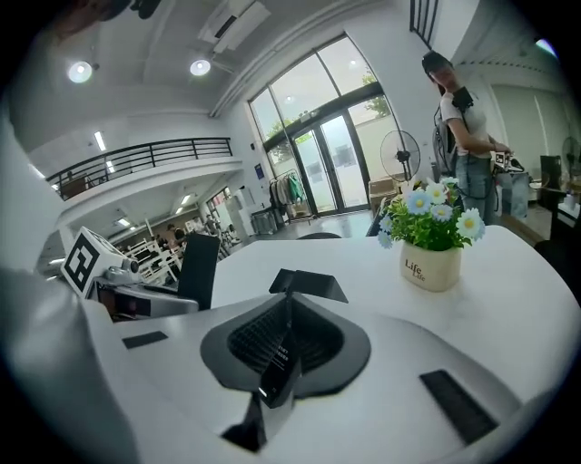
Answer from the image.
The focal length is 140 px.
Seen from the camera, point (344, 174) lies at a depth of 3059 millimetres.
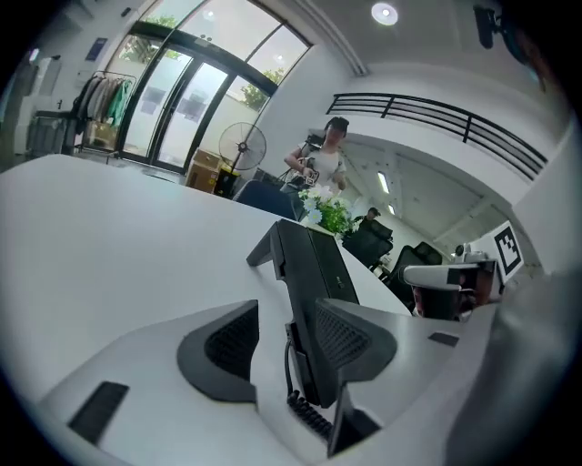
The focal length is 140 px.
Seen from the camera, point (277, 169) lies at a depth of 3255 millimetres.
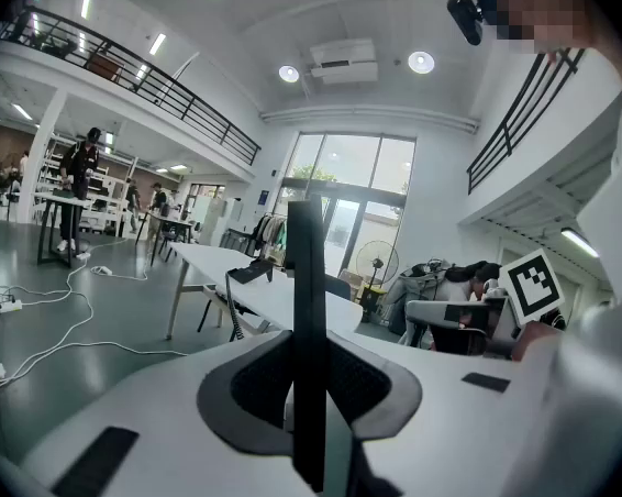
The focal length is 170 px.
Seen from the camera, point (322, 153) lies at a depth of 4479 millimetres.
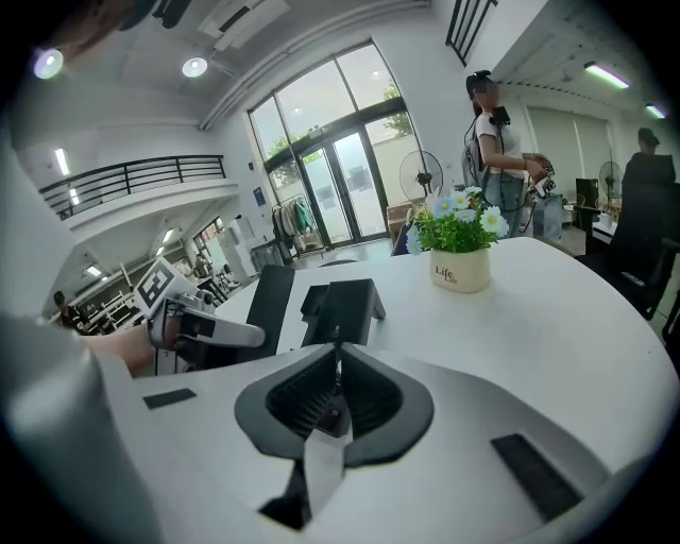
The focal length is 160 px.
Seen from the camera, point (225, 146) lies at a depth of 3269 millimetres.
